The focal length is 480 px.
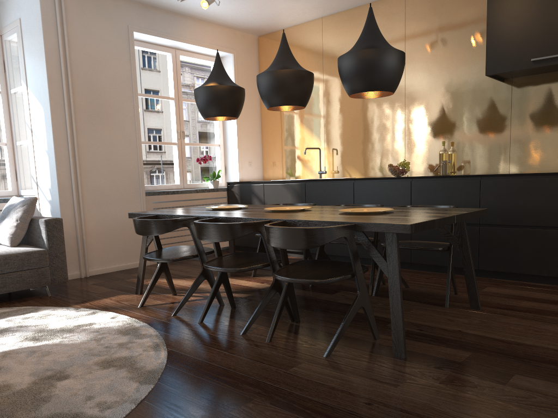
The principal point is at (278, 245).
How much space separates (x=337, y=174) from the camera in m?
5.86

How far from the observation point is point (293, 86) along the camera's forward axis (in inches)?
128

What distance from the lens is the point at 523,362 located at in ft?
7.63

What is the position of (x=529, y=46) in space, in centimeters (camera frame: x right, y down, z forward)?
(203, -161, 391)

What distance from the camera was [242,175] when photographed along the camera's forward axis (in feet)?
20.9

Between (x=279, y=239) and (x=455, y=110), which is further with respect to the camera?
(x=455, y=110)

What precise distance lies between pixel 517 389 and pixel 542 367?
0.32m

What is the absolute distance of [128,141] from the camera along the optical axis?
5.10 meters

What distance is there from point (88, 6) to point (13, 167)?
6.04 ft

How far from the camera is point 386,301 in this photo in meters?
3.50

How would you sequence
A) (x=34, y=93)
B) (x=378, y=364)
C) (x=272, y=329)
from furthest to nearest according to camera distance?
(x=34, y=93) → (x=272, y=329) → (x=378, y=364)

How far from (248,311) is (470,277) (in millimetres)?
1521

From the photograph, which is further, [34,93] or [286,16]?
[286,16]

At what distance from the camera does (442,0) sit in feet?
15.7

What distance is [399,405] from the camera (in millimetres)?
1937

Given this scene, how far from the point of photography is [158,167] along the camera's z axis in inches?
2025

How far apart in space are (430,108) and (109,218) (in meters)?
3.52

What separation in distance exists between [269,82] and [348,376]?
204cm

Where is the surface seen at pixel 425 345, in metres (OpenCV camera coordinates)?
(0.79, 0.54, 2.60)

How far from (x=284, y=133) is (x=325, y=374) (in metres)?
4.56

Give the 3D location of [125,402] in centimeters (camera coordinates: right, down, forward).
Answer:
(-64, 66, 202)

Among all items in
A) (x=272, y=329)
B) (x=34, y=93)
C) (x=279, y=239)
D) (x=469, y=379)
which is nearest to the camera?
(x=469, y=379)

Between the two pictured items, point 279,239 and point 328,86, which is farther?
point 328,86
